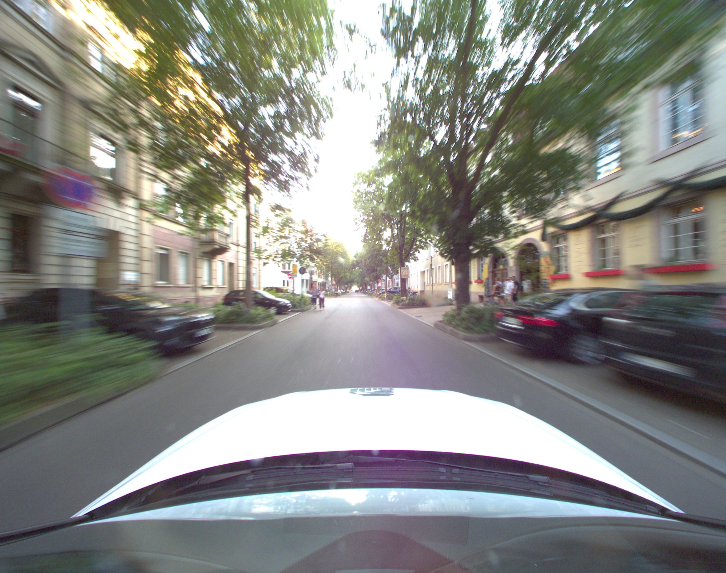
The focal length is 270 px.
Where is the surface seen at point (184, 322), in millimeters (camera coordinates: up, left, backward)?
(-812, 3990, -5904)

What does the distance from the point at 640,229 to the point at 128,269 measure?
783 inches

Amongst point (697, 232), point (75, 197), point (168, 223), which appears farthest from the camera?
point (168, 223)

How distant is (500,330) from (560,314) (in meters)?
1.20

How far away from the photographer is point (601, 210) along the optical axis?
10372 mm

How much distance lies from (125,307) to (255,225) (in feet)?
27.8

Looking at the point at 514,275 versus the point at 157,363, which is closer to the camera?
the point at 157,363

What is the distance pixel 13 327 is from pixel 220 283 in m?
17.2

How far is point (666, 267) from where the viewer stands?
327 inches

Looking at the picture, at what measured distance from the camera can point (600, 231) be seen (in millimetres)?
10963

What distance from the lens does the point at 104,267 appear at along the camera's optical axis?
455 inches

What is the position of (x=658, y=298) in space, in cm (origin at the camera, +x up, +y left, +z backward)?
(-18, -390, -365)

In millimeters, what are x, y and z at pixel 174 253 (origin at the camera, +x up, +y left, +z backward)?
(1696, 10780, -15090)

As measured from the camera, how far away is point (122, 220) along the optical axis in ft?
38.0

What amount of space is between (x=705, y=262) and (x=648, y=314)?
7.04 meters

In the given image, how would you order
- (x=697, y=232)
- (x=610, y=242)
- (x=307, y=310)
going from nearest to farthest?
(x=697, y=232)
(x=610, y=242)
(x=307, y=310)

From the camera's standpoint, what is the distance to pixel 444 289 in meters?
29.6

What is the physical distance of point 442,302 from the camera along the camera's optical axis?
19.9 metres

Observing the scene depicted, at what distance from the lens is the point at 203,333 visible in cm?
641

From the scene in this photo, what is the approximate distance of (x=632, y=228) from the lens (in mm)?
9515

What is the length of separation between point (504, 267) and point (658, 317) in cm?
1784

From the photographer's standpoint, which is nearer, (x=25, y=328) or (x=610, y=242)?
(x=25, y=328)

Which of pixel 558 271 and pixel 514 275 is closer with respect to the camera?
pixel 558 271
